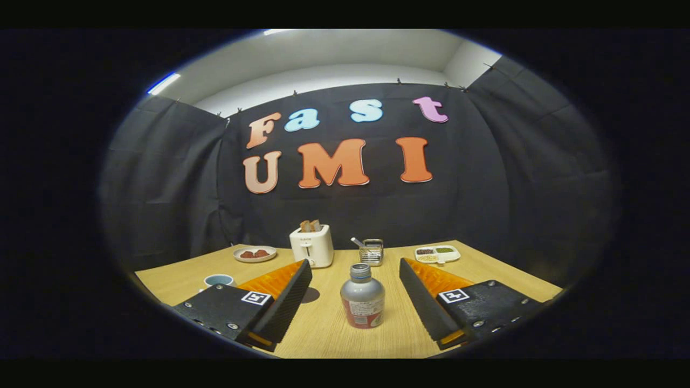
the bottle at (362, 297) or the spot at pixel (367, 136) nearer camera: the bottle at (362, 297)
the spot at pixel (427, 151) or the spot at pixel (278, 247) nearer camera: the spot at pixel (427, 151)
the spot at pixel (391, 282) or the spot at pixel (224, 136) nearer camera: the spot at pixel (391, 282)
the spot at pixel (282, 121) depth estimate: 100 centimeters
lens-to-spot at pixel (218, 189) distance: 92 centimeters
